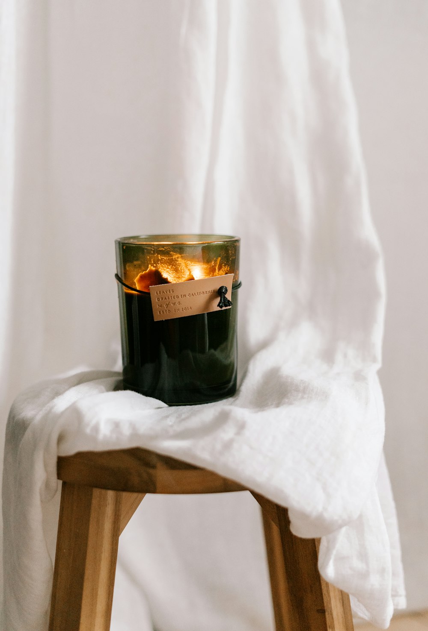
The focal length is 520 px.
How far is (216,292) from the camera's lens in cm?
52

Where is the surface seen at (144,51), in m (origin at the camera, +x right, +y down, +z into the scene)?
(-0.09, -0.35, 0.69)

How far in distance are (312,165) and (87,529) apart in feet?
1.70

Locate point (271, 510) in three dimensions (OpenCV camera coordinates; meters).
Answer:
(0.05, 0.17, 0.46)

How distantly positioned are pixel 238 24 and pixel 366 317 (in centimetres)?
42

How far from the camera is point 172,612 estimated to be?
0.82 meters

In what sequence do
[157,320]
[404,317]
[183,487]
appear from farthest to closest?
[404,317] > [157,320] > [183,487]

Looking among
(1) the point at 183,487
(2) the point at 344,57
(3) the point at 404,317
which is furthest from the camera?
(3) the point at 404,317

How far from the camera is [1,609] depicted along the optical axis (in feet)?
2.00

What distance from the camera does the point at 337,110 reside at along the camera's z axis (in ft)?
2.21

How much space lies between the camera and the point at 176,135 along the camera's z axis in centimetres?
66

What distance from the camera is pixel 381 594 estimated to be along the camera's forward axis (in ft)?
1.46

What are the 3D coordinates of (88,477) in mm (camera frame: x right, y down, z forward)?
(-101, 131, 422)

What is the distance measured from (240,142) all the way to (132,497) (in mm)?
479

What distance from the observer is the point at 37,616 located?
483 mm

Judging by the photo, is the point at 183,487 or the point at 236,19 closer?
the point at 183,487

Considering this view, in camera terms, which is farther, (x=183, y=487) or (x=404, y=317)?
(x=404, y=317)

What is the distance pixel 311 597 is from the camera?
17.8 inches

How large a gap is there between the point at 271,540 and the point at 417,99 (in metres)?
0.69

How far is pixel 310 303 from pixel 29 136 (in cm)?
43

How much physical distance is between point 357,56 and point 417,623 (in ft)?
3.05

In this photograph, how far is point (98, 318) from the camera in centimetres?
75
